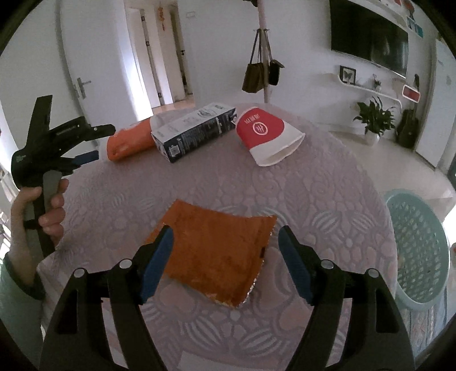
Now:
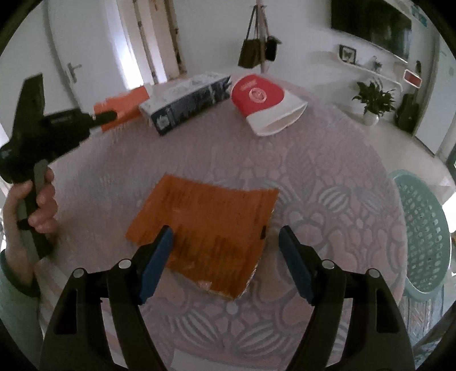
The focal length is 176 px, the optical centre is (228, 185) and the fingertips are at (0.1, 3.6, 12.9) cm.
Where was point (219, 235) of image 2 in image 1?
[224, 254]
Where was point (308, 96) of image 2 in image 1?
[307, 125]
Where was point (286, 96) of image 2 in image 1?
[286, 128]
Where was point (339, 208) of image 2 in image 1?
[330, 229]
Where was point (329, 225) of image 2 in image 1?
[321, 245]
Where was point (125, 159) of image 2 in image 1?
[139, 182]
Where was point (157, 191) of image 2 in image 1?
[169, 214]
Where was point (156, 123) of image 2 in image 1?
[168, 151]
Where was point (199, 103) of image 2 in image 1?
[207, 133]
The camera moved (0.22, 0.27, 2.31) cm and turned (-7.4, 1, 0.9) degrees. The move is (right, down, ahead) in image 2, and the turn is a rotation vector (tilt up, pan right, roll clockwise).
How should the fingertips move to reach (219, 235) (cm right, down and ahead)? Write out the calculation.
Match in image 1: (224, 254)
Lens distortion: small
Without the rotation = (224, 254) rotated by (7.4, -1, -0.9) degrees = (222, 229)
Disparity in y = 229 − 235 = -6 px, too small to triangulate
Depth by eye ≈ 12.2 cm
Right of the camera = (x − centre x) × depth ÷ focal length = (219 − 228) × 12.2 ÷ 176 = -0.6 cm
Down from the camera = (y − centre y) × depth ÷ focal length = (235 − 185) × 12.2 ÷ 176 = 3.5 cm
Offset = (right, down, depth) − fingertips = (-0.6, 3.5, 12.2) − (0.1, 3.6, 12.9) = (-0.7, -0.1, -0.7) cm
Between the fingers? yes
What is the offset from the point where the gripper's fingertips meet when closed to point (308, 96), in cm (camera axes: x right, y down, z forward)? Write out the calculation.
Match in image 1: (307, 125)
Lens distortion: too large to triangulate
Depth by eye ≈ 22.9 cm
Right of the camera ≈ 12.7 cm
Down from the camera ≈ -13.9 cm
Offset = (right, down, depth) − fingertips = (12.7, -13.9, 22.9) − (0.1, 3.6, 12.9) = (12.6, -17.5, 10.0) cm
Between the fingers? no
